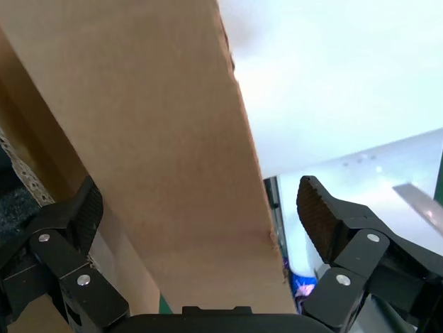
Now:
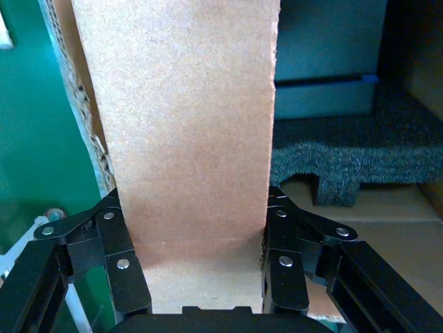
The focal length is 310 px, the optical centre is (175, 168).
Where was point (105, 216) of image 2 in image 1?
on the gripper
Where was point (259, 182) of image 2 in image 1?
moved
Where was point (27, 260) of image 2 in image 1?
on the gripper
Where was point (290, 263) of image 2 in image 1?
on the gripper
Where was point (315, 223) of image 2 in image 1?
on the gripper
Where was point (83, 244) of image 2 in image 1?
on the gripper
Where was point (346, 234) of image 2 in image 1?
on the gripper
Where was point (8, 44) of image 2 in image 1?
out of view
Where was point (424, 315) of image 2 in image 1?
on the gripper
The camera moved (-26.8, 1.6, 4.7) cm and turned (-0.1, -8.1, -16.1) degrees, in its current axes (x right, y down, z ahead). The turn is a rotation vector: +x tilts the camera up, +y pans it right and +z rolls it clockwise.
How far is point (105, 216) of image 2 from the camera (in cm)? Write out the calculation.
Same point in image 1: it moves with the camera, so can't triangulate
Depth by eye: about 12.4 cm
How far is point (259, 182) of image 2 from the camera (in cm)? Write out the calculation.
Same point in image 1: it moved, so can't triangulate
Depth by eye: about 11.0 cm
